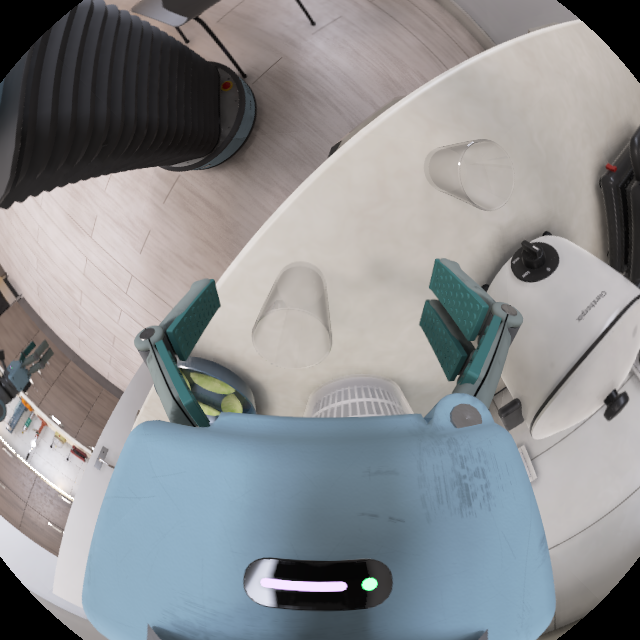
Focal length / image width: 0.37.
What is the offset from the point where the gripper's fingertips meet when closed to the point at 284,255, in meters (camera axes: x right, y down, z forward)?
(-0.043, -0.061, 0.146)

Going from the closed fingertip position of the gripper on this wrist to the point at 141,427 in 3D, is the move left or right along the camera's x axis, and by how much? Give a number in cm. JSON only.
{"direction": "left", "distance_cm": 3.7}

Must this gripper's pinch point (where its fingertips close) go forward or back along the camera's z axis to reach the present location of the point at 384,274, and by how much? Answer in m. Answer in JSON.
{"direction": "forward", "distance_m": 0.159}

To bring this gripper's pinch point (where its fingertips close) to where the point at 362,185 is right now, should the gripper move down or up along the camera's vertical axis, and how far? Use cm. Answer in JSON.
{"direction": "up", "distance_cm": 12.8}

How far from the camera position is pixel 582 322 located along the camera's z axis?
130 mm

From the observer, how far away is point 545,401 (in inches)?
6.14

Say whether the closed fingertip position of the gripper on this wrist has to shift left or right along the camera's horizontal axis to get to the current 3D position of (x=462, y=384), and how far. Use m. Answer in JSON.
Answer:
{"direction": "right", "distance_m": 0.037}

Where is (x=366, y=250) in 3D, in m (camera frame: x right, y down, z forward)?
(0.055, -0.082, 0.271)

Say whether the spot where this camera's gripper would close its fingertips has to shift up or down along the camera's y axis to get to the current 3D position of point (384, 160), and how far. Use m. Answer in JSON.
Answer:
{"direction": "up", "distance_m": 0.153}

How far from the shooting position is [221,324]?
0.337 m

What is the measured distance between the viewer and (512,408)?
0.211 meters

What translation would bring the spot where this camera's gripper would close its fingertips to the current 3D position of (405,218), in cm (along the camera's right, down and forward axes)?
(9.6, -10.0, 11.6)

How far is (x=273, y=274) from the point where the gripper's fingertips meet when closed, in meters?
0.176

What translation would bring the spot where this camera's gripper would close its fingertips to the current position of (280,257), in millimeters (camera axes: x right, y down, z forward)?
(-48, -59, 148)

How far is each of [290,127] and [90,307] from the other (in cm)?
207.6

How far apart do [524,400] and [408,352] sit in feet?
0.651

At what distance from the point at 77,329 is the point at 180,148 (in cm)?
239.5

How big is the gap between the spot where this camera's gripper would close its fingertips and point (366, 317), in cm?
20.7

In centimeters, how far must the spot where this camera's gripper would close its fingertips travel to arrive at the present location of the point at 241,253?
18.9

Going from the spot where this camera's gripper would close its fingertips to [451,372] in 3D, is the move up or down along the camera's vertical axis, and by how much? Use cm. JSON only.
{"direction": "down", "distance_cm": 4.1}
